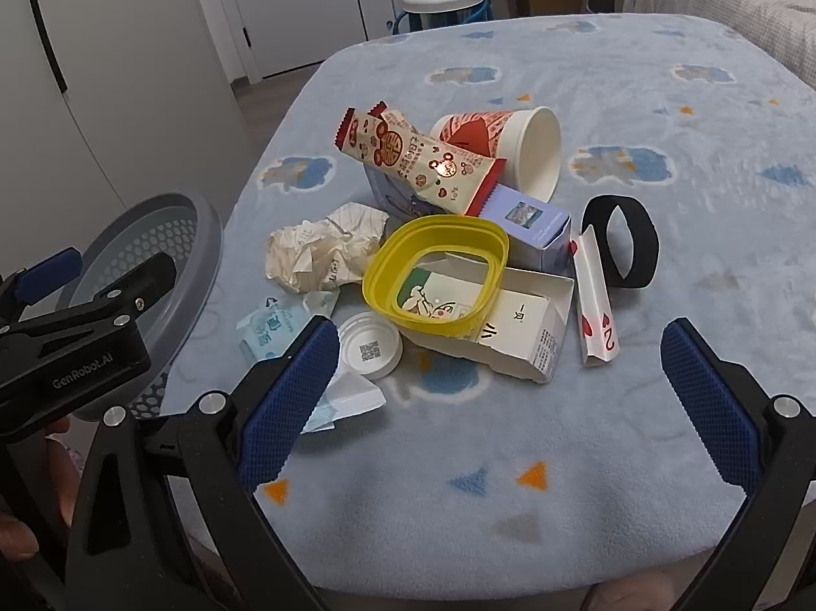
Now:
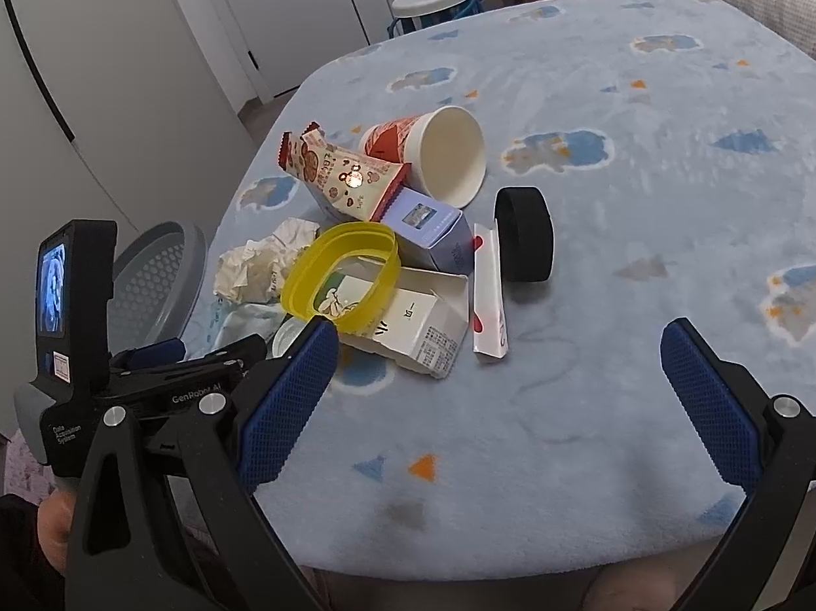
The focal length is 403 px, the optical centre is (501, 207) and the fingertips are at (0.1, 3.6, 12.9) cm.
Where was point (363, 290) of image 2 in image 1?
[465, 290]
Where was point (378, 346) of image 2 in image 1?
[483, 350]
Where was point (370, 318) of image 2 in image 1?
[476, 320]
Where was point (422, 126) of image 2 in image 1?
[522, 123]
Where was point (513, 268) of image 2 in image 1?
[613, 274]
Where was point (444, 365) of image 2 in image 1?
[552, 369]
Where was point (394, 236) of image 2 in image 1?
[502, 234]
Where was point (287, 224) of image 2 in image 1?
[347, 208]
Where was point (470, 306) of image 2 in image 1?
[574, 309]
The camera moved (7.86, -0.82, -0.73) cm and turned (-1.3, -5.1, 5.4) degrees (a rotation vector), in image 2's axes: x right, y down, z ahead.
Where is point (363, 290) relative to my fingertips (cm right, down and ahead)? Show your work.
In image 1: (465, 290)
Lens distortion: small
With the camera's turn undone = (465, 290) rotated by (1.3, 5.1, -5.4) degrees = (508, 282)
Disparity in x = 508 - 363 = 145 px
Pixels from centre = 508 - 501 = 7 px
Depth = (focal length * move right - pixels from centre * move ahead) / disparity = (403 * 7.86 - 7 * (-0.73)) / 145 = (3167.58 - (-5.11)) / 145 = 3172.69 / 145 = 21.9 cm
Right of the camera: about -8.0 cm
Down from the camera: about 4.8 cm
Offset = (right, down, depth) - fingertips = (-8.0, 4.8, 21.9) - (0.1, 3.6, 12.9) = (-8.1, 1.2, 9.0) cm
Is that point where the fingertips would close? no
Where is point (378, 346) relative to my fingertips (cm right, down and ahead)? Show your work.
In image 1: (483, 350)
Lens distortion: small
With the camera's turn undone = (483, 350) rotated by (1.3, 5.1, -5.4) degrees = (532, 339)
Disparity in x = 532 - 378 = 154 px
Pixels from centre = 532 - 501 = 31 px
Depth = (focal length * move right - pixels from centre * move ahead) / disparity = (403 * 7.86 - 31 * (-0.73)) / 154 = (3167.58 - (-22.63)) / 154 = 3190.21 / 154 = 20.7 cm
Right of the camera: about -6.8 cm
Down from the camera: about 7.7 cm
Offset = (right, down, depth) - fingertips = (-6.8, 7.7, 20.7) - (0.1, 3.6, 12.9) = (-6.9, 4.1, 7.8) cm
Is that point where the fingertips would close? no
